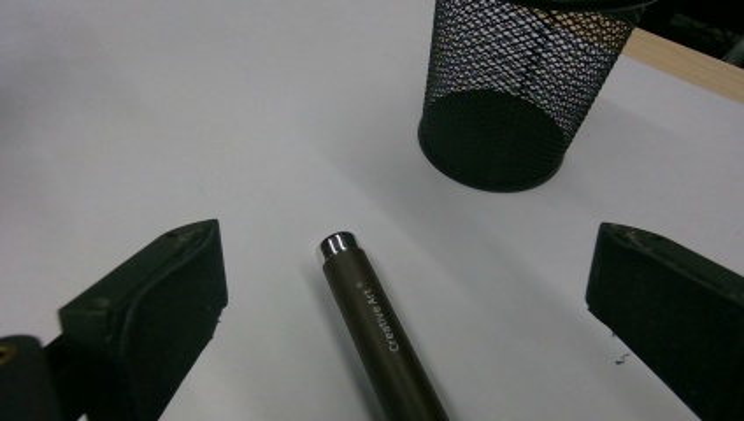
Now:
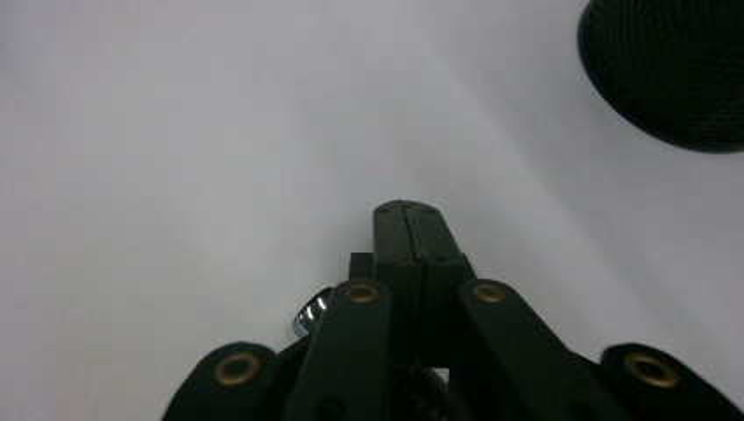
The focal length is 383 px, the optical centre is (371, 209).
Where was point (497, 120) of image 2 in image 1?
[365, 191]
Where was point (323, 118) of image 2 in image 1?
[248, 205]
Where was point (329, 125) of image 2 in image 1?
[251, 209]
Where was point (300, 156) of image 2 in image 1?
[232, 231]
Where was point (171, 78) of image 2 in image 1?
[145, 194]
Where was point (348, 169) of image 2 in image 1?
[264, 234]
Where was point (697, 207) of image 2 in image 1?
[503, 226]
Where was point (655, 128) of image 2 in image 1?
[469, 182]
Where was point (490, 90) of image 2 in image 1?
[360, 174]
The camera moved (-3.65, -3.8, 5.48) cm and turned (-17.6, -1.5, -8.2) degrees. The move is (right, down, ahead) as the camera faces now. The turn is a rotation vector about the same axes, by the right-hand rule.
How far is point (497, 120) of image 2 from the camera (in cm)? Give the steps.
In image 1: (365, 191)
Lens distortion: small
Without the rotation = (365, 191) rotated by (17.6, 1.5, 8.2) degrees = (387, 68)
Disparity in x = 387 - 497 = -110 px
Pixels from centre = 387 - 371 = 16 px
Depth = (focal length * move right - pixels from centre * move ahead) / disparity = (383 * (-3.65) - 16 * 5.48) / (-110) = (-1397.95 - 87.68) / (-110) = -1485.63 / (-110) = 13.5 cm
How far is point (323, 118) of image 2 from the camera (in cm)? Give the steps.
In image 1: (248, 205)
Lens distortion: small
Without the rotation = (248, 205) rotated by (17.6, 1.5, 8.2) degrees = (263, 66)
Disparity in x = 263 - 323 = -60 px
Pixels from centre = 263 - 371 = -108 px
Depth = (focal length * move right - pixels from centre * move ahead) / disparity = (383 * (-3.65) - (-108) * 5.48) / (-60) = (-1397.95 - (-591.84)) / (-60) = -806.11 / (-60) = 13.4 cm
